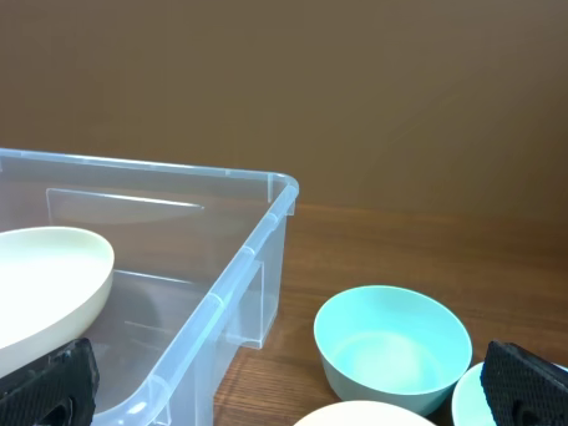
Question: In terms of depth, which comes first from the camera: point (360, 315) or point (188, 287)?
A: point (188, 287) B: point (360, 315)
Answer: B: point (360, 315)

Question: Could you figure out which of point (463, 112) and point (288, 207) is farther away?
A: point (463, 112) B: point (288, 207)
Answer: A: point (463, 112)

Question: need distance point (288, 207) to point (188, 287)
A: 0.05 metres B: 0.18 metres C: 0.03 metres D: 0.10 metres
Answer: B: 0.18 metres

Question: Where along the depth axis is point (530, 285), counting from the camera?
A: 0.44 metres B: 0.22 metres
Answer: A: 0.44 metres

Question: Compute the depth of point (181, 24) in camera coordinates.
A: 5.12 metres B: 1.17 metres C: 0.56 metres D: 2.45 metres
Answer: C: 0.56 metres

